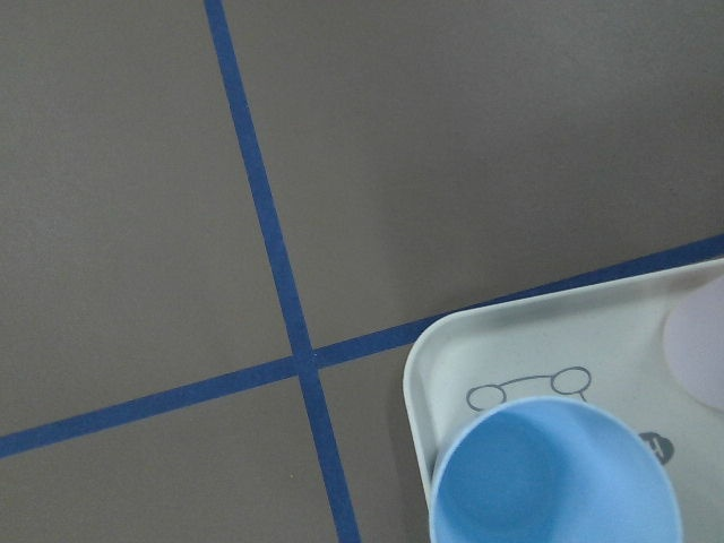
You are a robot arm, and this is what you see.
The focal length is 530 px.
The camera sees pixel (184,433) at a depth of 24.9 cm.
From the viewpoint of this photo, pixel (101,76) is 28.8 cm away.
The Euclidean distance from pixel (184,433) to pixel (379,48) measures 22.2 cm.
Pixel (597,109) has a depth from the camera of 27.5 cm.
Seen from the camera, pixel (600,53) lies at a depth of 28.1 cm.
